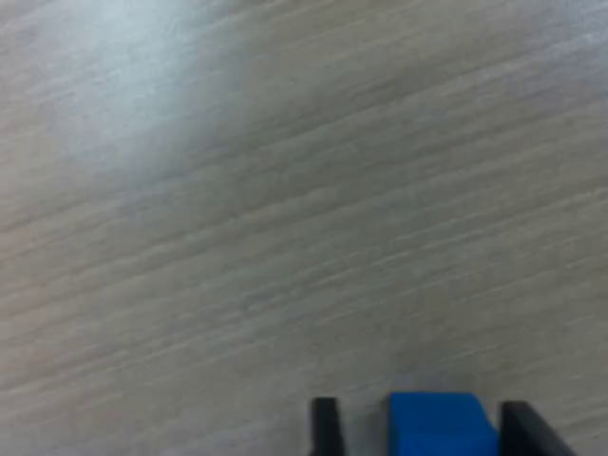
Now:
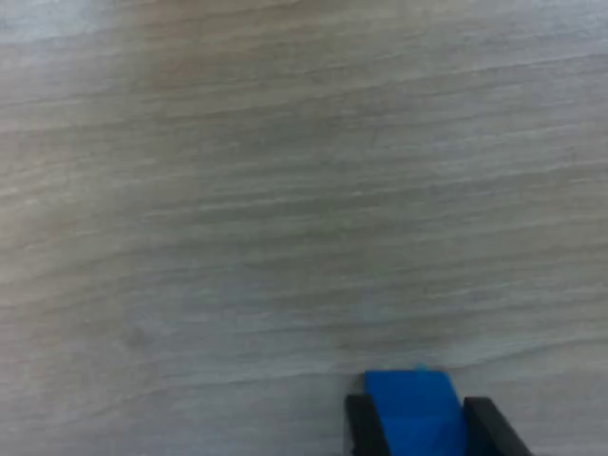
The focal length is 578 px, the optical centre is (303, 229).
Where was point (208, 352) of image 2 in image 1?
out of view
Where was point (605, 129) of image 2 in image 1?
out of view
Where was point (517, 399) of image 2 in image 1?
out of view
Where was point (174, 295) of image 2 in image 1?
out of view
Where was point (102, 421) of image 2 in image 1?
out of view
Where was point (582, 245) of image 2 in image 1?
out of view
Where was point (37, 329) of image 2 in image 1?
out of view
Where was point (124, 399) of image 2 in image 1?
out of view
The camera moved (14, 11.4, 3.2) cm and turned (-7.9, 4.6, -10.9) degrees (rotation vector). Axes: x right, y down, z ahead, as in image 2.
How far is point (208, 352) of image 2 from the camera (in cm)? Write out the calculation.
Match in image 1: out of view, so can't triangulate
Estimated depth ≈ 17.8 cm
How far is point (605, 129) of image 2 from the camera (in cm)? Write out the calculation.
Match in image 1: out of view, so can't triangulate
Estimated depth ≈ 16.1 cm
